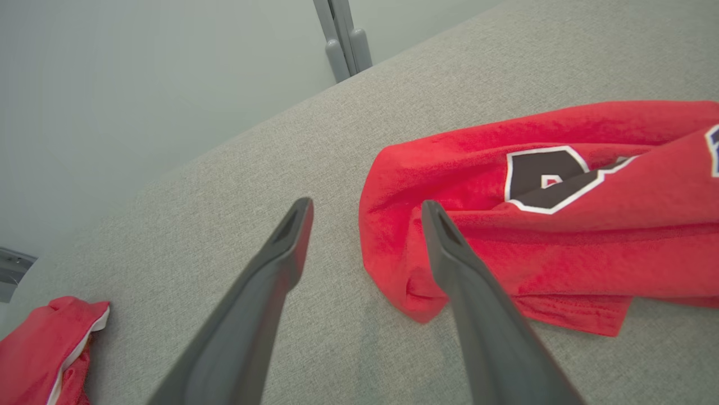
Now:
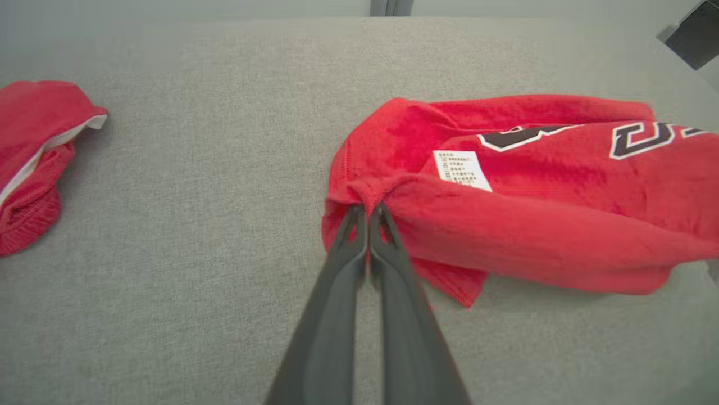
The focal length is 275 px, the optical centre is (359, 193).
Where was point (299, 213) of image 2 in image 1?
[283, 360]
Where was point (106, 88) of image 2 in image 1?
[106, 276]
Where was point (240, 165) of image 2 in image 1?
hidden
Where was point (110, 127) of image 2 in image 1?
[115, 317]
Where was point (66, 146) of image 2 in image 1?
[80, 358]
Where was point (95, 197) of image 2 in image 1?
[116, 392]
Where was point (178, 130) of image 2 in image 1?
[166, 302]
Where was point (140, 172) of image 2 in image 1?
[144, 357]
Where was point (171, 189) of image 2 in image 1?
[170, 368]
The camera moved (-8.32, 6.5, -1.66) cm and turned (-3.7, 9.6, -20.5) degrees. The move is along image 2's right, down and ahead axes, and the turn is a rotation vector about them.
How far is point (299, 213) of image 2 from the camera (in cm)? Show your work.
Same point in image 1: (283, 360)
Lens distortion: small
With the camera's turn undone = (283, 360) rotated by (3.7, -9.6, 20.5) degrees = (180, 302)
Disparity in x = 180 - 299 = -119 px
Pixels from centre = 180 - 359 = -179 px
Depth = (focal length * move right - pixels from centre * move ahead) / disparity = (275 * (-8.32) - (-179) * (-1.66)) / (-119) = (-2288 - 297.14) / (-119) = -2585.14 / (-119) = 21.7 cm
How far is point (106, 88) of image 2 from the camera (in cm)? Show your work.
Same point in image 1: (106, 276)
Lens distortion: too large to triangulate
Estimated depth ~ 25.0 cm
